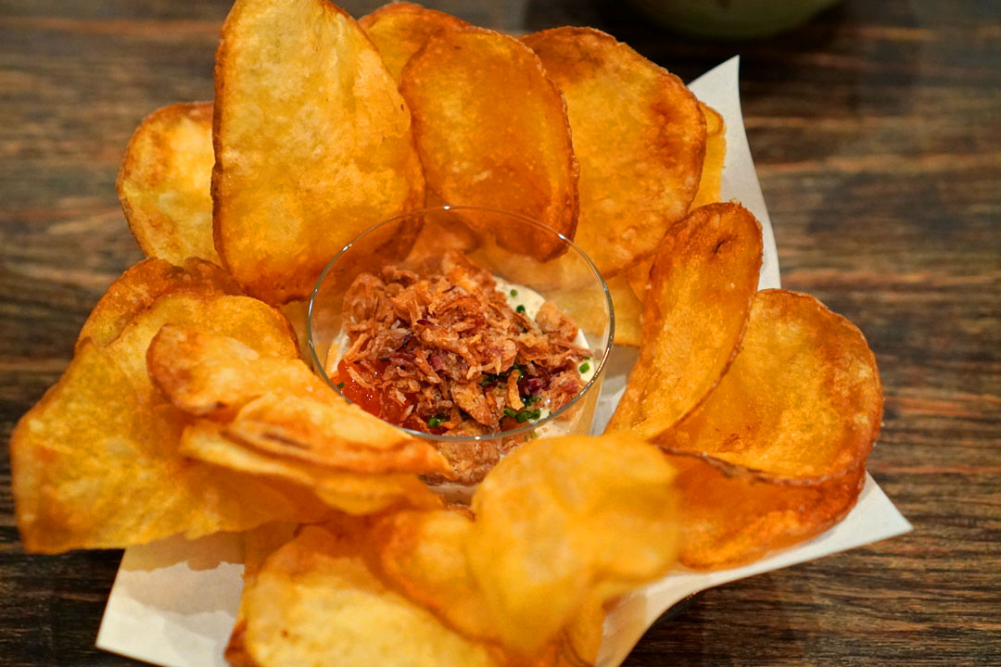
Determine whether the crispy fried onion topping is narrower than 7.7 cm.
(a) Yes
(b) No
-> a
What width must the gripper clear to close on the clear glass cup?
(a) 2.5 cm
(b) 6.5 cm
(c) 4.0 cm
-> b
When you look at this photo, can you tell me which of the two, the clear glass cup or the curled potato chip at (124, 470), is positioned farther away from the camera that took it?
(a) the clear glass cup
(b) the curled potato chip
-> a
